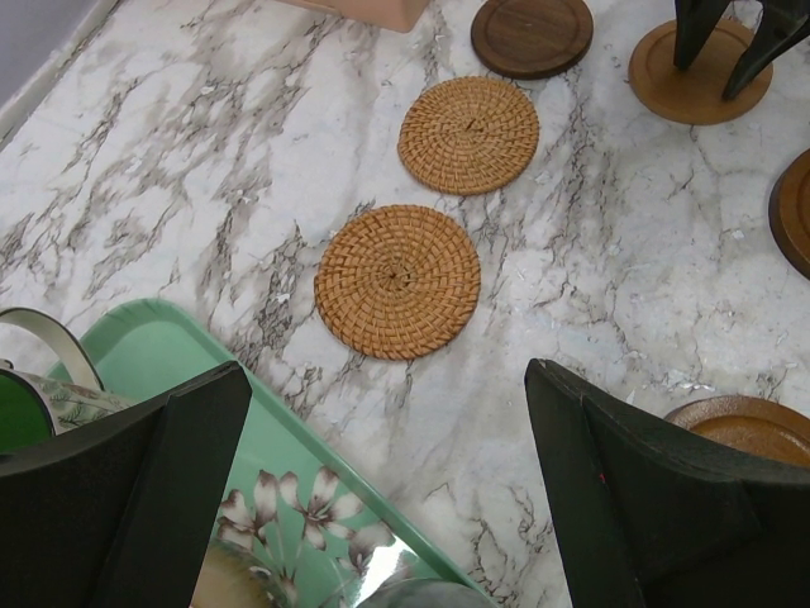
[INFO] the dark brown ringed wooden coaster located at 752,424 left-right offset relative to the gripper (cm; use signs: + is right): 19
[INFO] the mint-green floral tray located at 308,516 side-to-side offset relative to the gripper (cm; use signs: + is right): -5
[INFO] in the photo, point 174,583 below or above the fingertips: below
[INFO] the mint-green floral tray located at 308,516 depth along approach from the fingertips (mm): 9
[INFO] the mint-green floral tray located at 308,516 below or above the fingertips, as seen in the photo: below
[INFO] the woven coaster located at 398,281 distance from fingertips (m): 0.17
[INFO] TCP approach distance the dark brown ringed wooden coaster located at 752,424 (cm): 4
